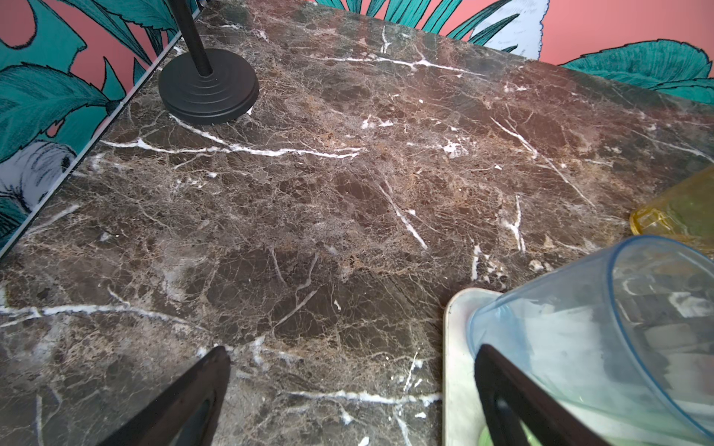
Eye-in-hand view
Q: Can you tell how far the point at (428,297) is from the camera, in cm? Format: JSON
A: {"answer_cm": 24.5}
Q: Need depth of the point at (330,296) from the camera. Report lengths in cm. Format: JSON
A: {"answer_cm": 23.5}
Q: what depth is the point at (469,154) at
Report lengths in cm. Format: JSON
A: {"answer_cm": 33.2}
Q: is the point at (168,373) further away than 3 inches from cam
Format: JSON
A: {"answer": true}
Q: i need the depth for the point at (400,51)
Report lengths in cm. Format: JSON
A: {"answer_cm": 40.8}
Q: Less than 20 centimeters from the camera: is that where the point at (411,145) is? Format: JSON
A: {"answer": false}
